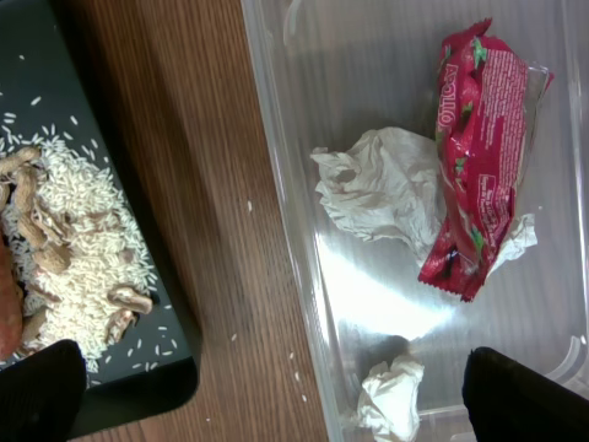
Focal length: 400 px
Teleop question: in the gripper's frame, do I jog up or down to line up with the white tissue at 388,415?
Down
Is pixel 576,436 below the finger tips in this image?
Yes
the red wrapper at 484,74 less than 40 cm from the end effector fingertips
Yes
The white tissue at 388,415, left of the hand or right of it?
Right
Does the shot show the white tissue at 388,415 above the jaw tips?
No
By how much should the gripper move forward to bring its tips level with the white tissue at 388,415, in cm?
9.3 cm
